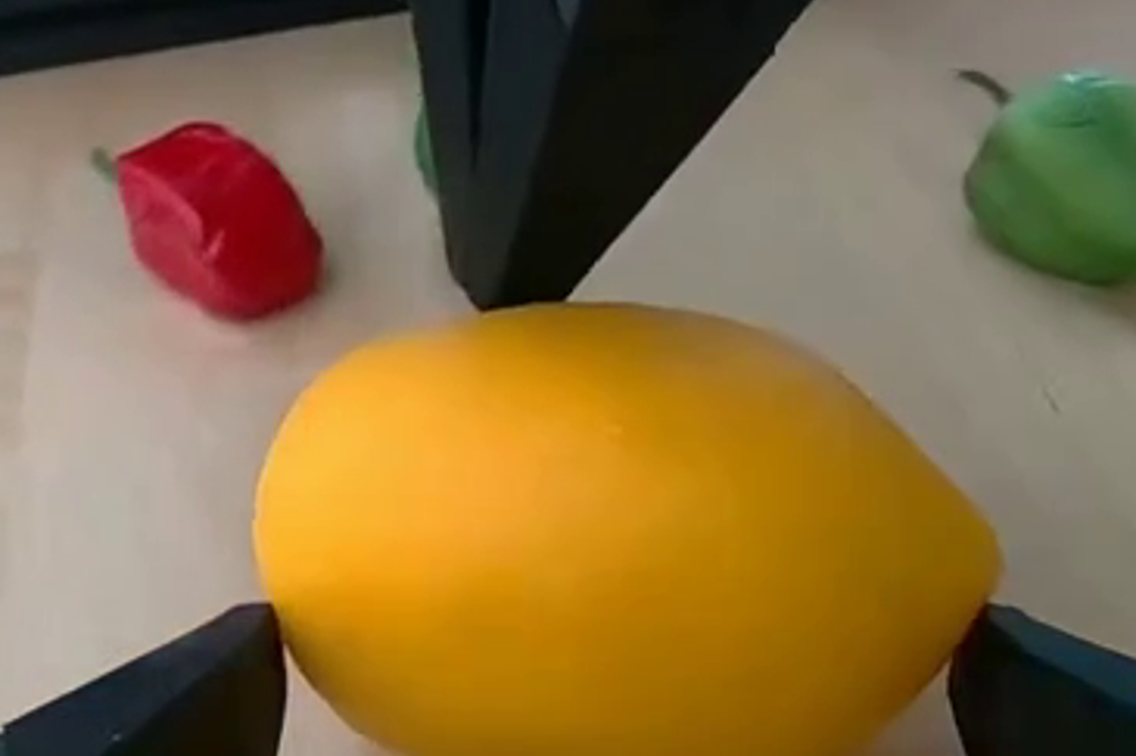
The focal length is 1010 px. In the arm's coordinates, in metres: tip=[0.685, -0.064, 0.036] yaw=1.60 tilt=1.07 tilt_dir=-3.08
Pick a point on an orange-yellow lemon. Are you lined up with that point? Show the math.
Orange-yellow lemon: at (624, 555)
Going straight down, the gripper lands at: (625, 668)
Gap right in the picture ≈ 0.000 m
Gap up in the picture ≈ -0.008 m, ignoring height (the point only appears above the landing spot because of the viewpoint)
Picture right, in the arm's axes = (cos(yaw), sin(yaw)) = (cos(1.60), sin(1.60)) = (-0.029, 1.000)
Picture up, in the arm's axes = (-sin(yaw), cos(yaw)) = (-1.000, -0.029)
Move = gap right · picture right + gap up · picture up = 0.000 · (-0.029, 1.000) + (-0.008) · (-1.000, -0.029) = (0.008, 0.000) m
Target = tip + move = (0.685, -0.064) + (0.008, 0.000) = (0.693, -0.064) m
Distance to move = √(0.008² + 0.000²) = 0.008 m
Lined up (within 0.02 m)? 0.008 < 0.02, so yes
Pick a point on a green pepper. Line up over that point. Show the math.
Green pepper: at (1081, 172)
Going straight down, the gripper lands at: (625, 668)
Gap right in the picture ≈ 0.077 m
Gap up in the picture ≈ 0.084 m
Picture right, in the arm's axes = (cos(yaw), sin(yaw)) = (cos(1.60), sin(1.60)) = (-0.029, 1.000)
Picture up, in the arm's axes = (-sin(yaw), cos(yaw)) = (-1.000, -0.029)
Move = gap right · picture right + gap up · picture up = 0.077 · (-0.029, 1.000) + 0.084 · (-1.000, -0.029) = (-0.086, 0.075) m
Target = tip + move = (0.685, -0.064) + (-0.086, 0.075) = (0.599, 0.011) m
Distance to move = √((-0.086)² + 0.075²) = 0.114 m
Lined up before the move (within 0.02 m)? 0.114 ≥ 0.02, so no
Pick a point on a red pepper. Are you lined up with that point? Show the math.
Red pepper: at (219, 219)
Going straight down, the gripper lands at: (625, 668)
Gap right in the picture ≈ -0.060 m
Gap up in the picture ≈ 0.083 m
Picture right, in the arm's axes = (cos(yaw), sin(yaw)) = (cos(1.60), sin(1.60)) = (-0.029, 1.000)
Picture up, in the arm's axes = (-sin(yaw), cos(yaw)) = (-1.000, -0.029)
Move = gap right · picture right + gap up · picture up = -0.060 · (-0.029, 1.000) + 0.083 · (-1.000, -0.029) = (-0.081, -0.062) m
Target = tip + move = (0.685, -0.064) + (-0.081, -0.062) = (0.604, -0.126) m
Distance to move = √((-0.081)² + (-0.062)²) = 0.102 m
Lined up (within 0.02 m)? 0.102 ≥ 0.02, so no
